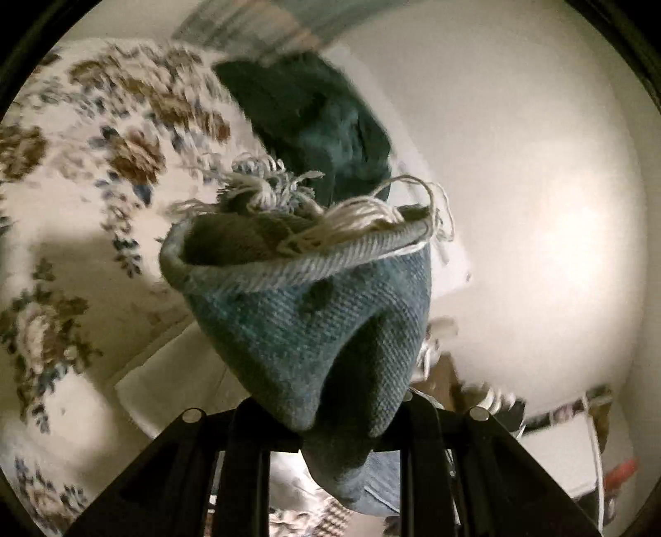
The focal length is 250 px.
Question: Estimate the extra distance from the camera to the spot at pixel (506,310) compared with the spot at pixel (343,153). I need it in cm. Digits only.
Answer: 67

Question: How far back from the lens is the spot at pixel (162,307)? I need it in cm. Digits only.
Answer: 45

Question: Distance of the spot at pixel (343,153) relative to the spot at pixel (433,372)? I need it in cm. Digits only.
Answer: 182

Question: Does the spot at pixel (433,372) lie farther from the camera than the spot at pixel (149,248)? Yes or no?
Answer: Yes

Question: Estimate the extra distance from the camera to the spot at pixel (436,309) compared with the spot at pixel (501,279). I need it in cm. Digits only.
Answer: 36

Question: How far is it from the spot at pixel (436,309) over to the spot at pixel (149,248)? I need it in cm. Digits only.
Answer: 201

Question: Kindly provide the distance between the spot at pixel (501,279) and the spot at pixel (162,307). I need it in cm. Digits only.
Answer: 203

